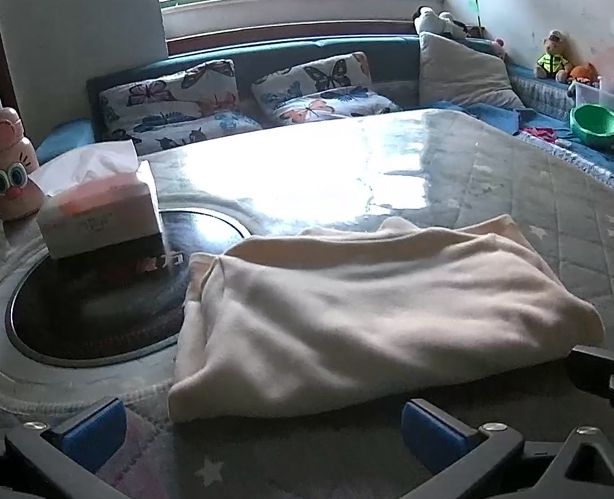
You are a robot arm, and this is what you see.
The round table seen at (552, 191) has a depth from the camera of 46 cm.
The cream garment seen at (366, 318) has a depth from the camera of 25 cm.
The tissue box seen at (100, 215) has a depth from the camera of 38 cm.
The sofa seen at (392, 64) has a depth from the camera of 214 cm.
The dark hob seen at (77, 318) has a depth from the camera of 31 cm.
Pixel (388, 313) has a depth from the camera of 26 cm.
